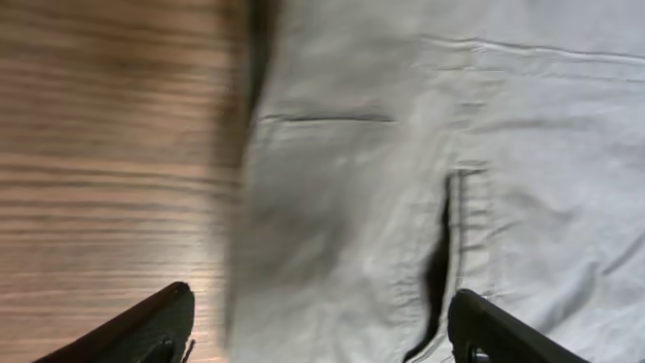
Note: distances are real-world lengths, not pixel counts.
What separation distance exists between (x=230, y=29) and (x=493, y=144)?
13.8cm

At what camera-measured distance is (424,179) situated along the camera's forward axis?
0.171 m

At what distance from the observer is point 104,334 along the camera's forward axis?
0.207 ft

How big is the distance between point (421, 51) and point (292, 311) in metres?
0.148

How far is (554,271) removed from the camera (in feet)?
0.753

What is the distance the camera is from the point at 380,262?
0.612 ft

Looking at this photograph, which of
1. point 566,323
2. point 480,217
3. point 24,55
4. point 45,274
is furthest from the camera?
point 566,323

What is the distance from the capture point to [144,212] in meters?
0.145

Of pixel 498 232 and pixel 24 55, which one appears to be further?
pixel 498 232

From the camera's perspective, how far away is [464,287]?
20.8 centimetres

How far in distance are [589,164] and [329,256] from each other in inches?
6.44

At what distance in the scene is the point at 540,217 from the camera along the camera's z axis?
20.5cm

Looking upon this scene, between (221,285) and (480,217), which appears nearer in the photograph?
(221,285)

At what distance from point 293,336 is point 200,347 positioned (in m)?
0.052

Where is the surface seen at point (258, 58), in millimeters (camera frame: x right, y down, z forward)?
(-25, -47, 129)

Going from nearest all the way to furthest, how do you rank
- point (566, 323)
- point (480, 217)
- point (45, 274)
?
point (45, 274) < point (480, 217) < point (566, 323)

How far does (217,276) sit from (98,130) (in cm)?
8.5

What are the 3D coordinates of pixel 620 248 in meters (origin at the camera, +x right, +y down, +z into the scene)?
(0.216, 0.048, 0.238)

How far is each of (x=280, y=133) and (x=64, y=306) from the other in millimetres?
131

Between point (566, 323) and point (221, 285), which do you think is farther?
point (566, 323)

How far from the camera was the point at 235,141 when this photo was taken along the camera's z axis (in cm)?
14.1

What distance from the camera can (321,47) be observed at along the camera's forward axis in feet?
0.436

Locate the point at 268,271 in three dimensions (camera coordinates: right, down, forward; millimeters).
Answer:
(-28, 47, 173)
